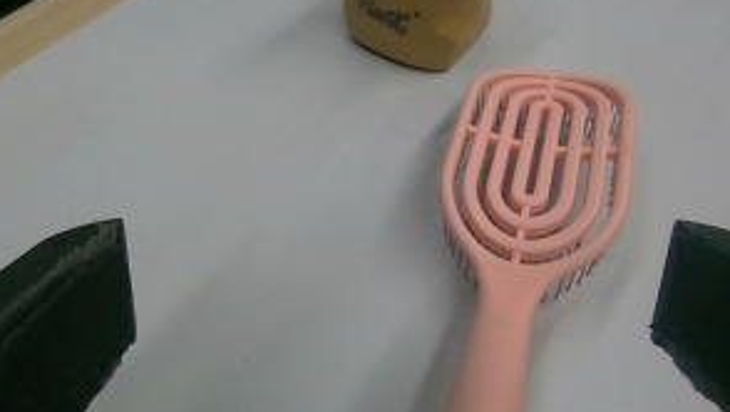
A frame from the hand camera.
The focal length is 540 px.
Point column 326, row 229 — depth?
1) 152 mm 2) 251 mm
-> 2)
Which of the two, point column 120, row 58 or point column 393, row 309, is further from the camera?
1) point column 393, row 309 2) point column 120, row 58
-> 2)
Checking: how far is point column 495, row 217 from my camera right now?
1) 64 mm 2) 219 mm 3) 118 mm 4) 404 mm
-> 2)
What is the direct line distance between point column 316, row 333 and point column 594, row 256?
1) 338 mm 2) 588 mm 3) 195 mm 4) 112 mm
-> 4)
